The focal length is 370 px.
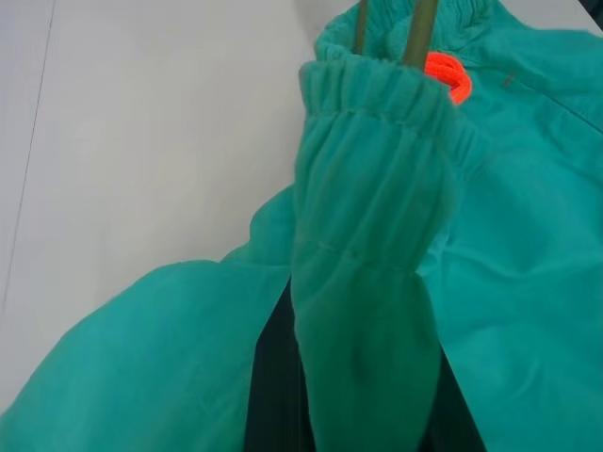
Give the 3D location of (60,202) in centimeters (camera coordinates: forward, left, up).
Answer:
(24.6, 15.9, 1.8)

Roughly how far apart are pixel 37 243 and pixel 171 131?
0.112 meters

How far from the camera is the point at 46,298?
21.7cm

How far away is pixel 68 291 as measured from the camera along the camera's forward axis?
21.6 cm

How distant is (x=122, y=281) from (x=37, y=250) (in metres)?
0.072

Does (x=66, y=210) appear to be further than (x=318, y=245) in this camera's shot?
Yes

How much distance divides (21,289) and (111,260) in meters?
0.062

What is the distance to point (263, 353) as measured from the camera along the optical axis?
0.211 feet

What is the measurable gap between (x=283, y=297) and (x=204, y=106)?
21.8 centimetres

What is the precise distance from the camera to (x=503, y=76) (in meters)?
0.173

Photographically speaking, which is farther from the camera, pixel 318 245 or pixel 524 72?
pixel 524 72

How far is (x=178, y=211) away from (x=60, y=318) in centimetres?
8.9

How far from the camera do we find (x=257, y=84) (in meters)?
0.249

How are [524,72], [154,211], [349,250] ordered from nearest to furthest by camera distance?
[349,250], [524,72], [154,211]

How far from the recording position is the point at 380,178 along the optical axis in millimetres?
62

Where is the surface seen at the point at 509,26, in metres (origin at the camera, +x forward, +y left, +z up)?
(0.182, -0.104, 0.101)

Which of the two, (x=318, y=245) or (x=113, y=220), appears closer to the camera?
(x=318, y=245)

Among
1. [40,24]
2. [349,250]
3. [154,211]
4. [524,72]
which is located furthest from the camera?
[40,24]

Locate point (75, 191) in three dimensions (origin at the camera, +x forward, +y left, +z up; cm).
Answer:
(24.7, 15.0, 2.5)

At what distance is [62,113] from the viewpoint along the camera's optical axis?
28.5 centimetres

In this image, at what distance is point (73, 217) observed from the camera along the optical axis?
238 mm

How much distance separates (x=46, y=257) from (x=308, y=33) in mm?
226

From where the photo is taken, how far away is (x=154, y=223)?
0.222m
